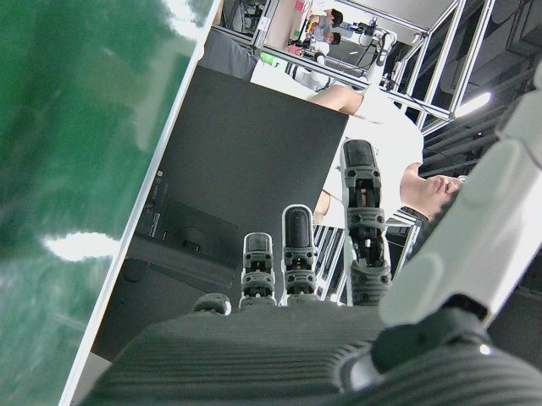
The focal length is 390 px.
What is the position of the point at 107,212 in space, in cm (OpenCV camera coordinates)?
(-7.6, 0.3, 18.2)

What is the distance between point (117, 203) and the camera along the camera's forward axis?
0.627 feet

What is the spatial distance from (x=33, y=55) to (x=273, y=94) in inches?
19.65

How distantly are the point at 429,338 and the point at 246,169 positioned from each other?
1.750 feet

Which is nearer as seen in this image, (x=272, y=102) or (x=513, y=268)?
(x=513, y=268)

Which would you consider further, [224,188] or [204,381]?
[224,188]

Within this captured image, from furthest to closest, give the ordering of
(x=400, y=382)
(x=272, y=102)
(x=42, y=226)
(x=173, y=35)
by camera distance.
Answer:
(x=272, y=102)
(x=173, y=35)
(x=42, y=226)
(x=400, y=382)

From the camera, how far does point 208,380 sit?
73 millimetres

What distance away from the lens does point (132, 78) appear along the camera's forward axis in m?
0.156

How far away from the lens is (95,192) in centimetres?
16.0

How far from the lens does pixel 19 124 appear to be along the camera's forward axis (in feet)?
0.327

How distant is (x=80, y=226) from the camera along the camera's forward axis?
15.7 centimetres

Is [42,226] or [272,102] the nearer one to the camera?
[42,226]

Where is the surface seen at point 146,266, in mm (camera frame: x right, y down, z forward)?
(-205, 98, 639)

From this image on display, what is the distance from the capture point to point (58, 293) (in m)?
0.161

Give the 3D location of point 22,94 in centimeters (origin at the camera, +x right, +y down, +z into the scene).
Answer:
(-6.1, -2.7, 9.6)

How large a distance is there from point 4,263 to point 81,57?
6.5 centimetres

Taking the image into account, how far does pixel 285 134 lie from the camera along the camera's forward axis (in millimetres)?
576

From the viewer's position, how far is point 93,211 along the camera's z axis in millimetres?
165

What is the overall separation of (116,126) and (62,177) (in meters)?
0.036

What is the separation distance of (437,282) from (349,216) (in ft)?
0.363

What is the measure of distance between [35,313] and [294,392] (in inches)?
4.74

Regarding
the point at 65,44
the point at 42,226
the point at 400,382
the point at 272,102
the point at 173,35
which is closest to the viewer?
the point at 400,382
